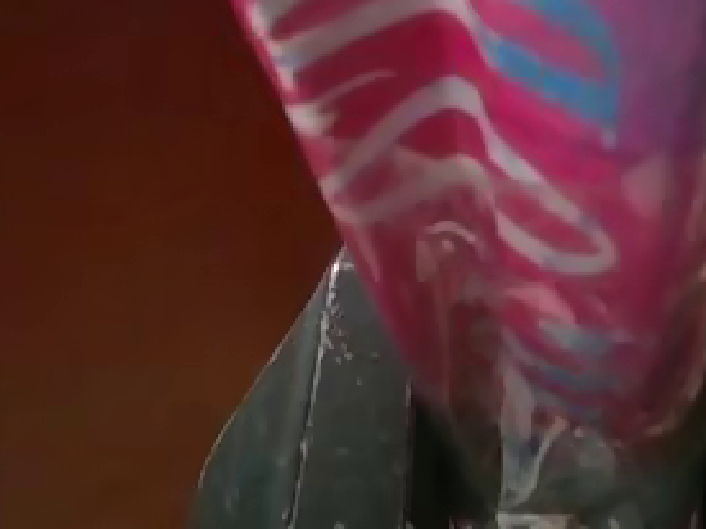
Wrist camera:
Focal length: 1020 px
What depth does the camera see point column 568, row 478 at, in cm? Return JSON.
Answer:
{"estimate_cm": 6.5}
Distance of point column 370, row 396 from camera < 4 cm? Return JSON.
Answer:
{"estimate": false}
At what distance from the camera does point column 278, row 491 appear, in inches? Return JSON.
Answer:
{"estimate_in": 2.5}
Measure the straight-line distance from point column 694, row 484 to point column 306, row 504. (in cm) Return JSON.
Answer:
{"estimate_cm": 2.7}
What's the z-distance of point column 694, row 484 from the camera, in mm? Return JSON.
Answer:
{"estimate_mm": 68}
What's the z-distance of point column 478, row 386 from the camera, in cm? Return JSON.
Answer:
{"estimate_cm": 6.3}
